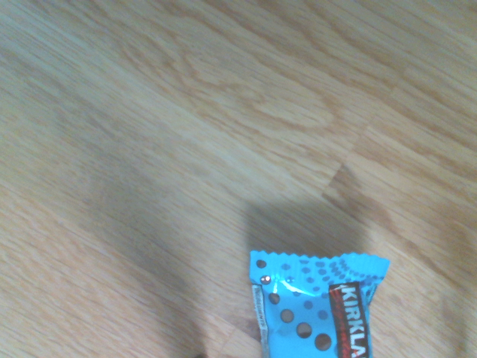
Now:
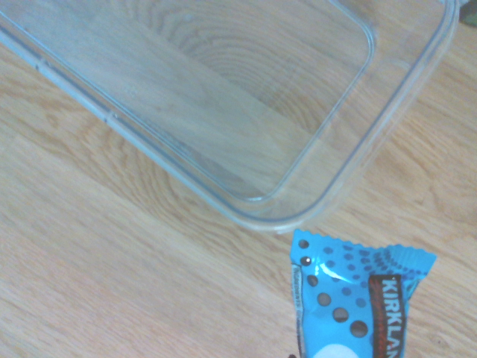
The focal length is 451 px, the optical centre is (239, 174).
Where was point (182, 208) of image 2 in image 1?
out of view
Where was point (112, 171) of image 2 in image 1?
out of view
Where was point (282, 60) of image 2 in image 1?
out of view
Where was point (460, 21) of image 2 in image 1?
out of view
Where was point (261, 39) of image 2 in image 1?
out of view
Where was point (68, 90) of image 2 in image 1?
out of view
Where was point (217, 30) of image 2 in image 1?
out of view
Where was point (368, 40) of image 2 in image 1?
out of view
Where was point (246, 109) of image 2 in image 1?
out of view
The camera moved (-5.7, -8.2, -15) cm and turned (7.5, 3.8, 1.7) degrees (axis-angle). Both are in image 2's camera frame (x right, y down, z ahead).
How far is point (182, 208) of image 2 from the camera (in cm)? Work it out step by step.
In image 1: out of view, so can't triangulate
Depth: about 29.9 cm
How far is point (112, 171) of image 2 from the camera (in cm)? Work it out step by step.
In image 1: out of view, so can't triangulate
Depth: about 29.7 cm
